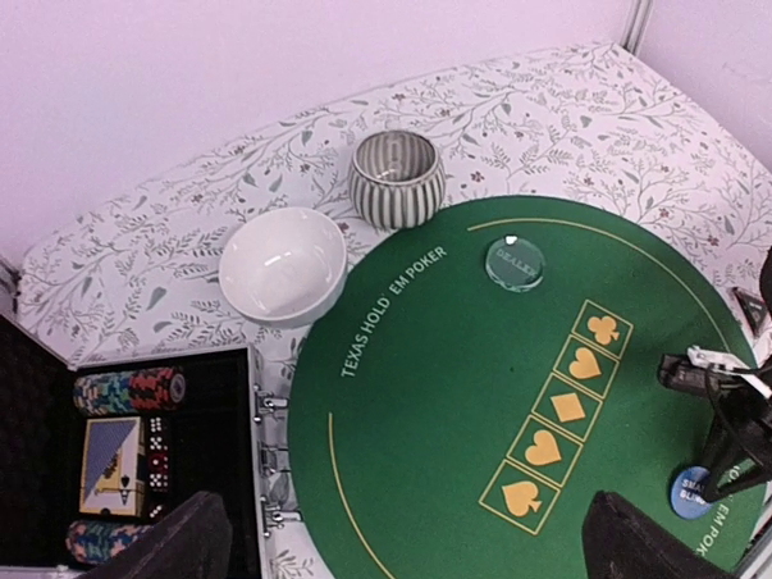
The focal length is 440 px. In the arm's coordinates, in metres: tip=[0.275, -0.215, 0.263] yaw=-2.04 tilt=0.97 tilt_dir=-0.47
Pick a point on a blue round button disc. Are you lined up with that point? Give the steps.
Blue round button disc: at (689, 505)
Where the gripper would land if lowered straight down: (406, 528)
Gap right in the image ~ 0.252 m
Gap up in the image ~ -0.007 m (as if seen from straight overhead; perspective puts the point's pixel above the landing spot)
Image right, in the arm's axes = (cos(yaw), sin(yaw)) = (cos(-2.04), sin(-2.04)) = (-0.452, -0.892)
Image up, in the arm's axes = (-sin(yaw), cos(yaw)) = (0.892, -0.452)
Move = gap right * image right + gap up * image up = 0.252 * (-0.452, -0.892) + (-0.007) * (0.892, -0.452) = (-0.120, -0.222) m
Goal = tip + move = (0.275, -0.215) + (-0.120, -0.222) = (0.155, -0.437) m
Length of the move = sqrt((-0.120)**2 + (-0.222)**2) = 0.252 m
Lined up (within 0.02 m)? 0.252 >= 0.02, so no
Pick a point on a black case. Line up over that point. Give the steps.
Black case: at (41, 422)
Where the gripper would land if lowered straight down: (406, 528)
Gap right in the image ~ -0.337 m
Gap up in the image ~ 0.050 m
Image right, in the arm's axes = (cos(yaw), sin(yaw)) = (cos(-2.04), sin(-2.04)) = (-0.452, -0.892)
Image up, in the arm's axes = (-sin(yaw), cos(yaw)) = (0.892, -0.452)
Move = gap right * image right + gap up * image up = -0.337 * (-0.452, -0.892) + 0.050 * (0.892, -0.452) = (0.197, 0.278) m
Goal = tip + move = (0.275, -0.215) + (0.197, 0.278) = (0.472, 0.063) m
Length of the move = sqrt(0.197**2 + 0.278**2) = 0.341 m
Lined up already (within 0.02 m)? 0.341 >= 0.02, so no
